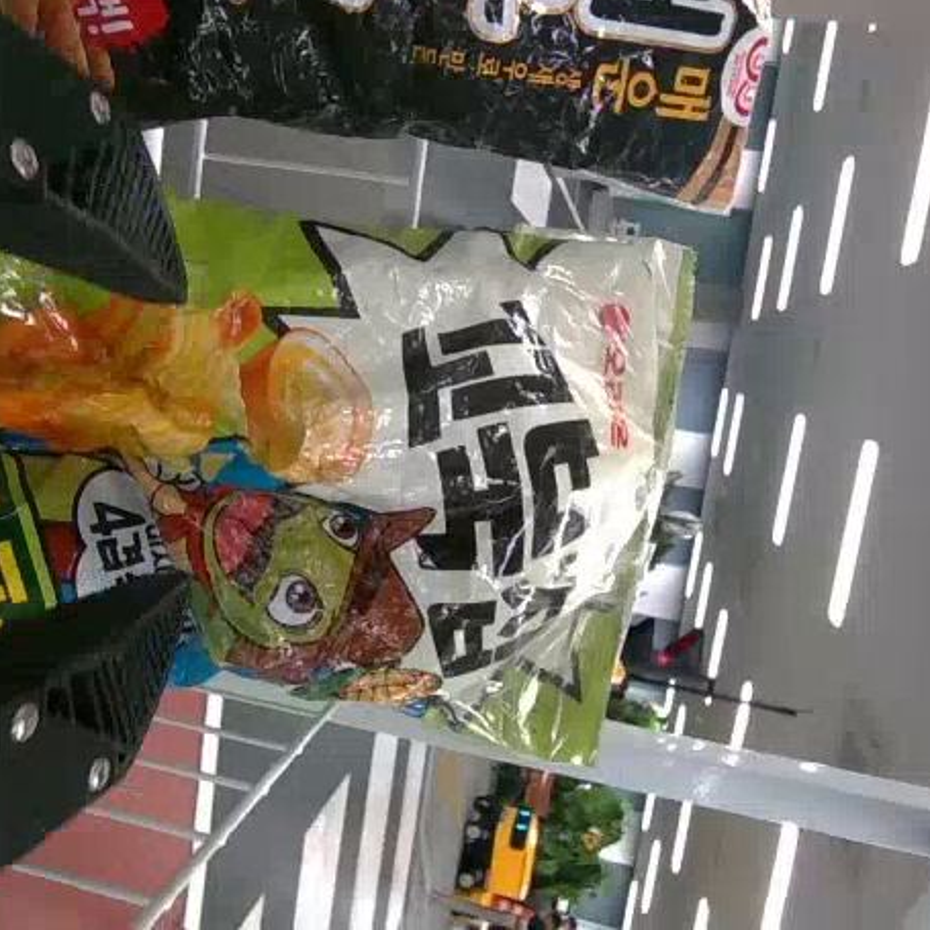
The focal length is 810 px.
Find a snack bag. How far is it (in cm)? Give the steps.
Location: (391, 440)
Edges: (238, 668), (278, 216)
Apparent size = √((278 - 238)² + (668 - 216)²) = 454 px
Real size ≈ 12.3 cm
Depth = focal length · real size / apparent size = 810 · 12.3 / 454 = 21.9 cm
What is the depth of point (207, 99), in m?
0.206
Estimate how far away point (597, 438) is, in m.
0.230
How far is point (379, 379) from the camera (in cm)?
21.1
